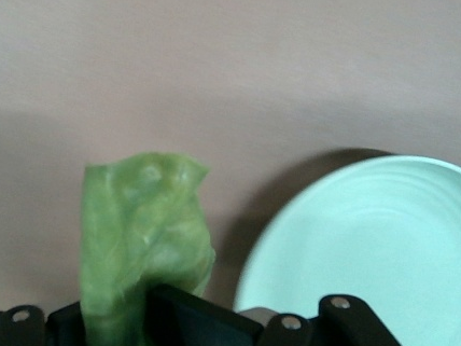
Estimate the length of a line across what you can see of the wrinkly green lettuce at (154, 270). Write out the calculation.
Physical size ≈ 4.1 cm
Opposite edges: (81, 270), (210, 270)
Size in pixels = 210 - 81 = 129 px
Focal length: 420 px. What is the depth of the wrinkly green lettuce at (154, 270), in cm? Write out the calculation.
Distance from the camera = focal length * physical size / size in pixels = 420 * 4.1 / 129 = 13.3 cm
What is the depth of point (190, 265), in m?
0.13
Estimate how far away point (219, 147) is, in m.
0.26
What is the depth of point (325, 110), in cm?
26.7
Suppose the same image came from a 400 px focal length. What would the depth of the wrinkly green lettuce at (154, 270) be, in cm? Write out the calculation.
Distance from the camera = focal length * physical size / size in pixels = 400 * 4.1 / 129 = 12.7 cm
